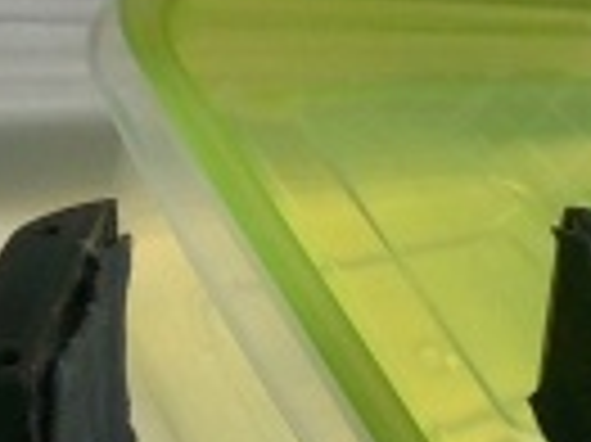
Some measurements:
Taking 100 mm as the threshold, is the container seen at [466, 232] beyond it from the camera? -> Yes
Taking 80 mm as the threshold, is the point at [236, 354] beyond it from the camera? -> Yes
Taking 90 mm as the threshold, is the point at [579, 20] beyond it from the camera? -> Yes
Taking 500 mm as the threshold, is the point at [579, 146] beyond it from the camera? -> No
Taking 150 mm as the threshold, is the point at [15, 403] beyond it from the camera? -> No
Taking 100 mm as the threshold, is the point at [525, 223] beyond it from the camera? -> Yes
